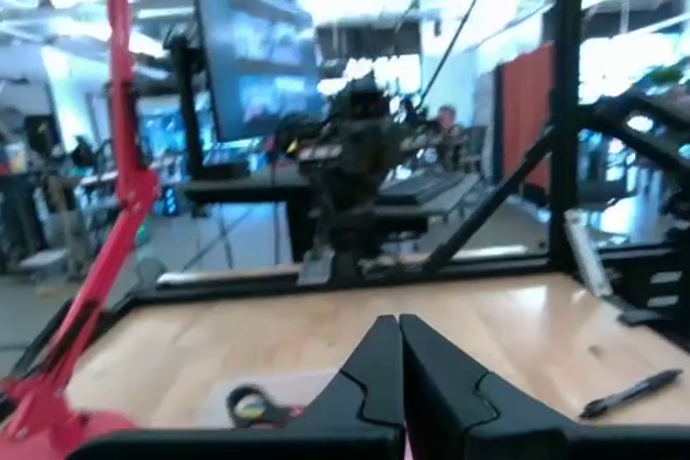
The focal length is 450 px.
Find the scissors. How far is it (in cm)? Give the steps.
Location: (253, 409)
Edge pixels: (227, 406), (296, 406)
Size in pixels = 296 - 227 = 69 px
Real size: about 6.3 cm
Distance from the camera = focal length * real size / size in pixels = 450 * 6.3 / 69 = 41.1 cm
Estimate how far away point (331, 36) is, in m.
4.22
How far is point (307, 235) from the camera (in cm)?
121.4
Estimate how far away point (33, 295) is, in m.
3.43
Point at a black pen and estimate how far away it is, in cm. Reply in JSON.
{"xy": [661, 379], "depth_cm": 41.7}
